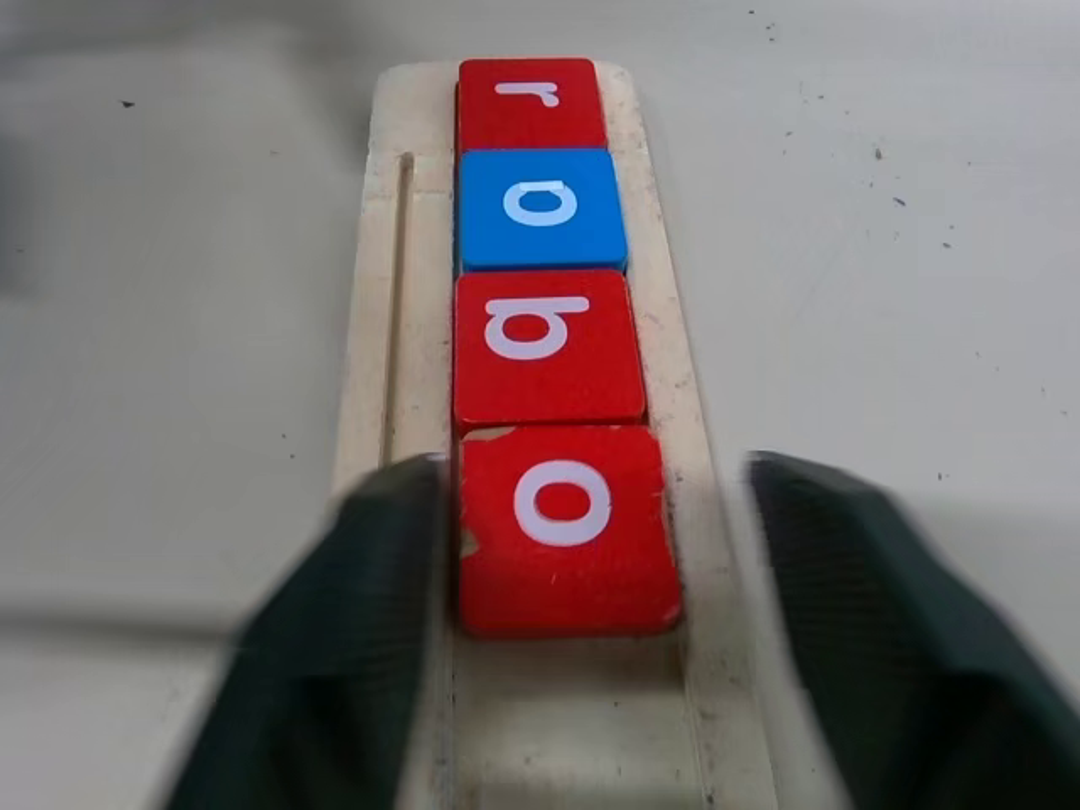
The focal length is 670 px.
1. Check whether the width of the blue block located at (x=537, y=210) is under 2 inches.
Yes
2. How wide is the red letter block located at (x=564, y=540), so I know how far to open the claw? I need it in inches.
1.1
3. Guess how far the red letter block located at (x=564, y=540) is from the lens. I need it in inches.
3.6
